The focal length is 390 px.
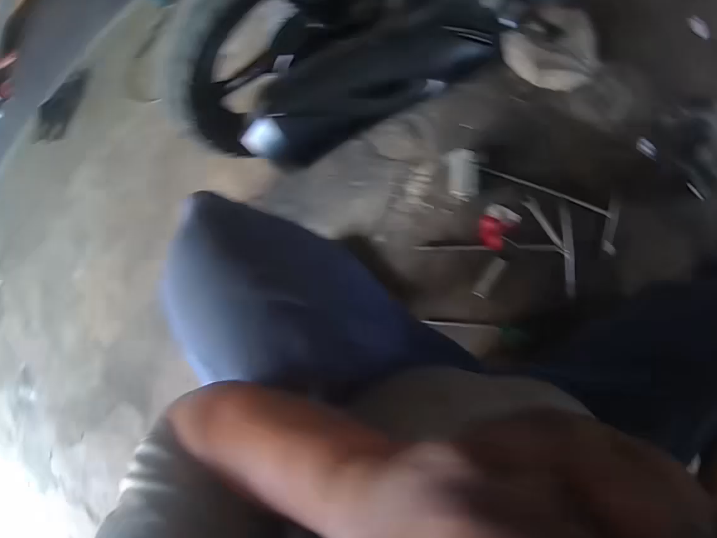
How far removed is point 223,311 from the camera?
0.356 metres

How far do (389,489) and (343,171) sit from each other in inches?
26.79

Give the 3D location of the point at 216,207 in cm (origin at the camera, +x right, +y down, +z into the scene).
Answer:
(-14.7, -6.5, 38.1)

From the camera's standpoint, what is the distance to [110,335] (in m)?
0.890

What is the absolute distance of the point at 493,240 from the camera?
69.0 cm

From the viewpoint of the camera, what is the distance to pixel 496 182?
714 millimetres

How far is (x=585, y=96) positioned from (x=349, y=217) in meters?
0.574

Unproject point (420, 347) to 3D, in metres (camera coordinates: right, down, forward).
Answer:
(0.070, 0.088, 0.428)

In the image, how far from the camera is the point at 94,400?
89.7cm

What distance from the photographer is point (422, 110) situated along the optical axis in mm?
723

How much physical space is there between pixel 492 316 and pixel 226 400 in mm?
561

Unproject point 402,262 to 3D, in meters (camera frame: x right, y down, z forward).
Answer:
(0.083, -0.012, 0.727)

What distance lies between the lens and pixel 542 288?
0.662 m

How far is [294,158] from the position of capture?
0.442 m

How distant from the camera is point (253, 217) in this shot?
39.4cm
